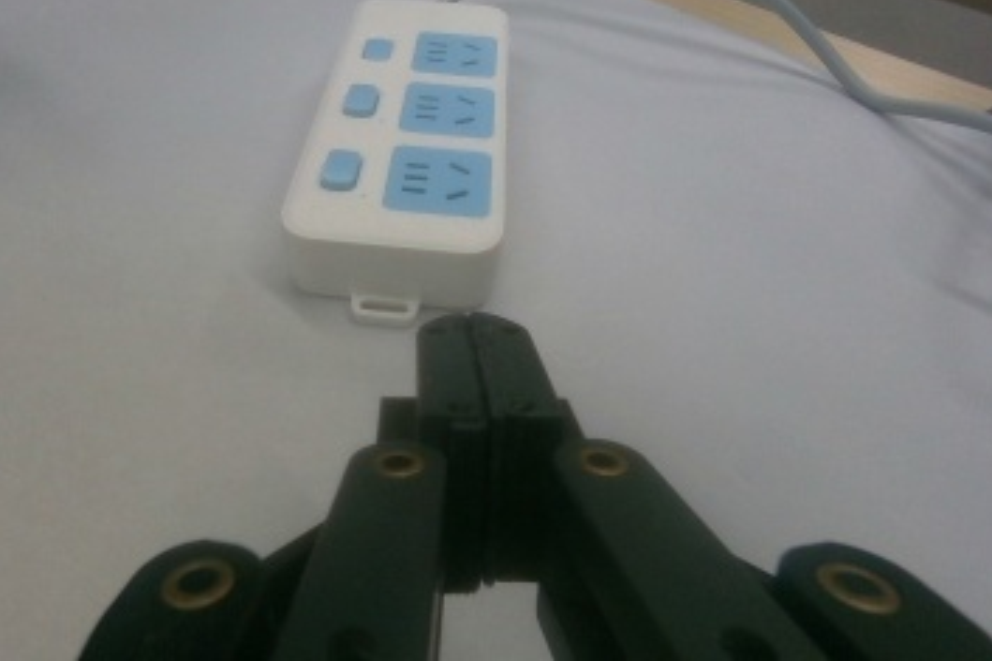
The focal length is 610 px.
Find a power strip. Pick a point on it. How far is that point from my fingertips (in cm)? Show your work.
Where the fingertips would meet: at (460, 358), depth ≈ 11.2 cm
Power strip: at (408, 142), depth ≈ 21.7 cm
Ahead = object depth − fingertip depth = 21.7 − 11.2 = 10.5 cm
Right of the fingertips ≈ -1.0 cm
Down from the fingertips ≈ -7.1 cm
Straight-line distance = √(ahead² + right² + down²) = √(10.5² + (-1.0)² + (-7.1)²) = 12.7 cm
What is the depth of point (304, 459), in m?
0.17
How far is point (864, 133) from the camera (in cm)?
28.5
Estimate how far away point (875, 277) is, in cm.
22.7
